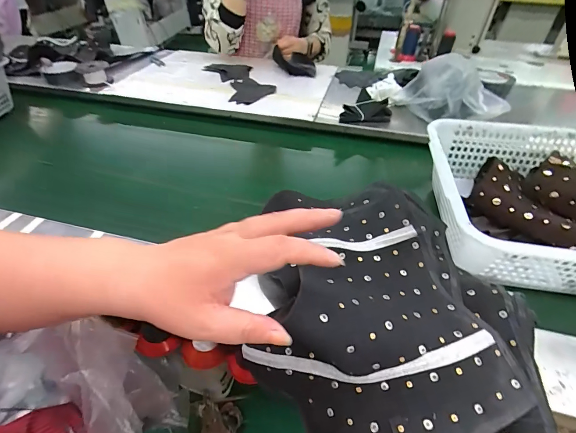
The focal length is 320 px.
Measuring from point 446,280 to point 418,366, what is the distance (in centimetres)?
11.9

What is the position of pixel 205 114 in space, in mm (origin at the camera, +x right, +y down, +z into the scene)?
(-198, -243, 759)

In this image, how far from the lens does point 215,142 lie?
750 mm

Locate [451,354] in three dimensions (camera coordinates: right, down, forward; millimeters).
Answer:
(146, 123, 285)

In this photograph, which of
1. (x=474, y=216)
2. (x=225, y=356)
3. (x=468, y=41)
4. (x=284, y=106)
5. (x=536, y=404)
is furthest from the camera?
(x=468, y=41)

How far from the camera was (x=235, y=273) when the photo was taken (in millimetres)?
205

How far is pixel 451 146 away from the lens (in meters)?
0.56

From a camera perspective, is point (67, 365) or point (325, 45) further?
point (325, 45)

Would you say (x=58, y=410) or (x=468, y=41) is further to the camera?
(x=468, y=41)

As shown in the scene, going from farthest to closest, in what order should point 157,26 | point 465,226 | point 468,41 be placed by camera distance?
1. point 157,26
2. point 468,41
3. point 465,226

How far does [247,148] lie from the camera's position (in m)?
0.74

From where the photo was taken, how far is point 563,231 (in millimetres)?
450

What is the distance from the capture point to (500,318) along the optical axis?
32.4cm

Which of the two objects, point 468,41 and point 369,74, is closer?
point 369,74

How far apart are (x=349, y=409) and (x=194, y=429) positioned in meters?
0.76

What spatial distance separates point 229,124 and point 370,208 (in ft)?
1.57

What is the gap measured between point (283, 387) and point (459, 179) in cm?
48.5

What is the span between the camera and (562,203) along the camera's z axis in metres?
0.47

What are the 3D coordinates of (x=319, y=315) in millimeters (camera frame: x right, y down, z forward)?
(26, 83, 267)

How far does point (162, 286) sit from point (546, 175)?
0.56 meters

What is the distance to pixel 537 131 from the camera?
53.6 cm

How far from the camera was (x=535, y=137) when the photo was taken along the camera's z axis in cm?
54.0

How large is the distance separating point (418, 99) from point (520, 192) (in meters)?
0.31
